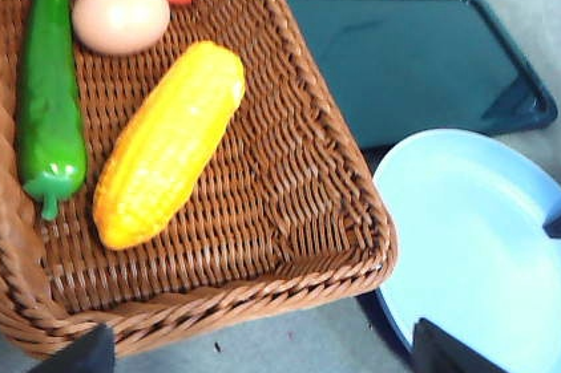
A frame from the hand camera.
Prompt: How far in front of the tool tip does the flat black tray at (402, 48) sit along the tool axis, ignoring sideways offset? Tell me briefly.
Response: About 16.6in.

Prompt: What's the left-right and up-down distance between where the gripper is pointing and the green pepper at (49, 88)? Answer in a sentence.
Response: Shift it 4.4in to the left and 0.5in up.

Prompt: Give the along-axis distance from the fingertip plane to the brown wicker basket at (322, 234). Tell me briefly.
Response: About 8.0in.

Prompt: How much lateral travel brings the tool tip in line with the corn at (169, 144)? Tell me briefly.
Response: About 1.9in to the left.

Prompt: Give the along-axis distance from the fingertip plane to the green pepper at (49, 88). Tell me briefly.
Response: 8.1in ahead.

Prompt: The distance from the gripper fingertips to the plate at (495, 259) is what? Tell me briefly.
Response: Approximately 13.6in.

Prompt: Based on this wrist cam shot, is the brown wicker basket at (322, 234) left of where the TCP is now? Return a boolean.
Response: false

